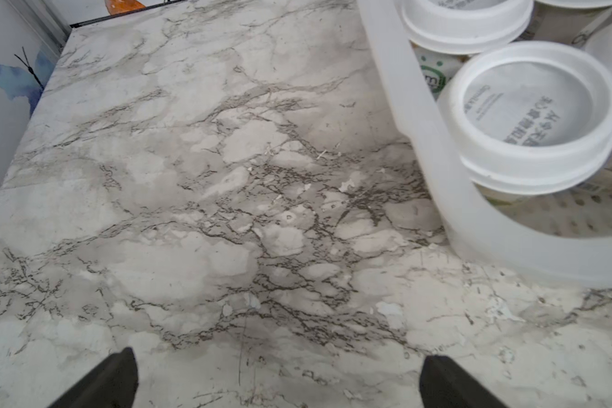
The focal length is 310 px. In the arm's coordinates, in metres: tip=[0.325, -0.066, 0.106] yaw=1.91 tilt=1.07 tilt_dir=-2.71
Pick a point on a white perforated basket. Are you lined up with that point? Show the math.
White perforated basket: pixel (556, 242)
Going straight down, the gripper lands at: (307, 389)
Offset right in the picture ≈ 0.086 m
Offset up in the picture ≈ 0.028 m
Picture right, in the arm's axes = (cos(yaw), sin(yaw)) = (cos(1.91), sin(1.91)) = (-0.333, 0.943)
Picture up, in the arm's axes = (-sin(yaw), cos(yaw)) = (-0.943, -0.333)
Move = offset right × picture right + offset up × picture up = 0.086 × (-0.333, 0.943) + 0.028 × (-0.943, -0.333) = (-0.055, 0.072) m
Target = tip + move = (0.325, -0.066) + (-0.055, 0.072) = (0.270, 0.006) m
Distance to move = √((-0.055)² + 0.072²) = 0.091 m
Lined up (within 0.02 m)? 0.091 ≥ 0.02, so no
